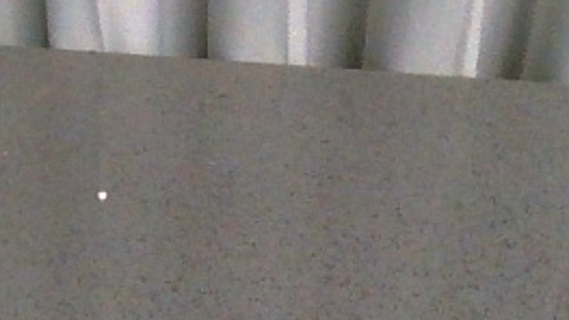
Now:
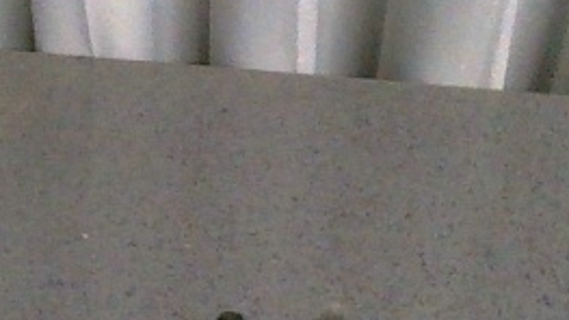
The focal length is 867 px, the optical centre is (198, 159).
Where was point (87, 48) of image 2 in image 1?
[98, 44]
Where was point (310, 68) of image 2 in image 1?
[300, 60]
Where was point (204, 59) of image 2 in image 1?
[204, 53]
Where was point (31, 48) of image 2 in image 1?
[46, 45]
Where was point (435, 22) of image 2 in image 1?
[411, 14]
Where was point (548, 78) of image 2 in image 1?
[514, 67]
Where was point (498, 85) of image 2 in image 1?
[470, 73]
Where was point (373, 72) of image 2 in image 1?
[357, 63]
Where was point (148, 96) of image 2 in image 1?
[151, 83]
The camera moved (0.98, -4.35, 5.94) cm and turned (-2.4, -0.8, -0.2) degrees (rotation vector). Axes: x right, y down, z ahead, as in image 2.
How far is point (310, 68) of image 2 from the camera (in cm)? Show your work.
Match in image 1: (300, 60)
Lens distortion: small
Without the rotation = (300, 60) rotated by (2.4, 0.8, 0.2) degrees = (313, 23)
Shift in y = 23 - 68 = -45 px
Pixels from centre = 23 - 159 = -136 px
Depth = (focal length * move down - pixels from centre * move ahead) / shift = (867 * (-4.35) - (-136) * 5.94) / (-45) = (-3771.45 - (-807.84)) / (-45) = -2963.61 / (-45) = 65.9 cm
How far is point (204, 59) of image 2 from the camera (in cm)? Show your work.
Match in image 1: (204, 53)
Lens distortion: small
Without the rotation = (204, 53) rotated by (2.4, 0.8, 0.2) degrees = (217, 16)
Shift in y = 16 - 59 = -43 px
Pixels from centre = 16 - 159 = -143 px
Depth = (focal length * move down - pixels from centre * move ahead) / shift = (867 * (-4.35) - (-143) * 5.94) / (-43) = (-3771.45 - (-849.42)) / (-43) = -2922.03 / (-43) = 68.0 cm
